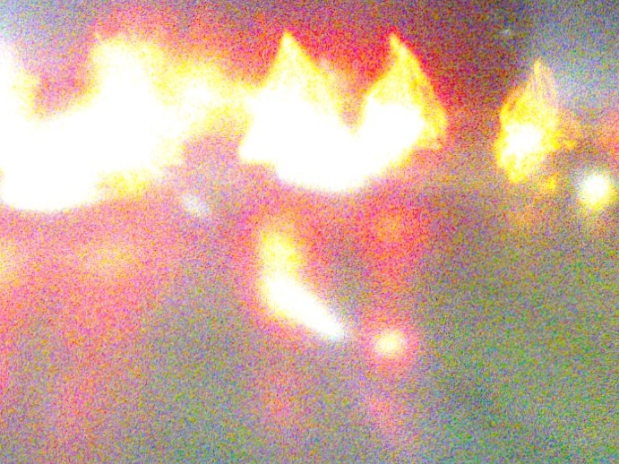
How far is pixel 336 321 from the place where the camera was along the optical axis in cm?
2015

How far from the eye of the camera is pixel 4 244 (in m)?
29.7

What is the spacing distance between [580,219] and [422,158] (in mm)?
4296

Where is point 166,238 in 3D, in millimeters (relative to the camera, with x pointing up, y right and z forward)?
(-67, -1387, 29743)

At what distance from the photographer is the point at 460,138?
39720mm

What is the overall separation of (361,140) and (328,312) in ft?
61.6

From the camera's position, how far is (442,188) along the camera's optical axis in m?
39.7

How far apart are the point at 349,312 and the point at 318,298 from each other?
1.72 meters

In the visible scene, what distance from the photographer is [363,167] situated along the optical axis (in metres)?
39.5

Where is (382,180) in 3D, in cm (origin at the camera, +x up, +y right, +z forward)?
(65, 92, 3952)

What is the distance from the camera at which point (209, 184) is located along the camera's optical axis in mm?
29827

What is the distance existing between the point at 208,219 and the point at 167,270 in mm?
632

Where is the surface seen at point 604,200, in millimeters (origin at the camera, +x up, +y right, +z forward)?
(369, 3446, 36255)

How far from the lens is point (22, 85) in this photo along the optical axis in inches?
1165

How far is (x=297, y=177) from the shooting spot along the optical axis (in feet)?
130

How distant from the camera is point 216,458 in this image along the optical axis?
510 inches
